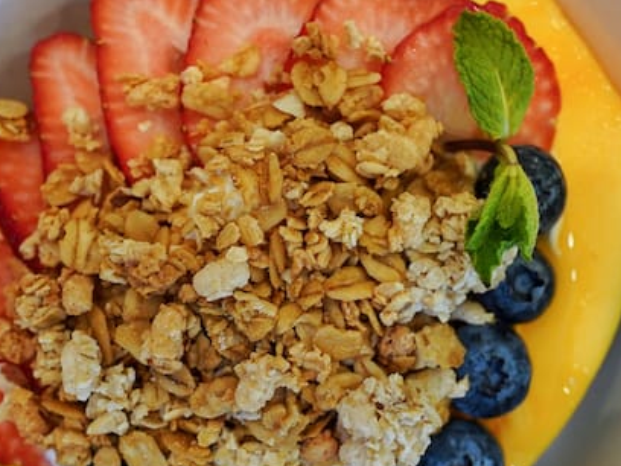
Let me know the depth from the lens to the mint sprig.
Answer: 9.9 in
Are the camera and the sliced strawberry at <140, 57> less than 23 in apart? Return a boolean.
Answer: true
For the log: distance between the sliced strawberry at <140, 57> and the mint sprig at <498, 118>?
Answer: 2.4 in
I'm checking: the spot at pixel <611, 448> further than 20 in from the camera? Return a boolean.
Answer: false
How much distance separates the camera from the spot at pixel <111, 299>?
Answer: 10.2 in
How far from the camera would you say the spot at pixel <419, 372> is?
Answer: 10.1 in
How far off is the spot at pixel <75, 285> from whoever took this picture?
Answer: 10.0 in
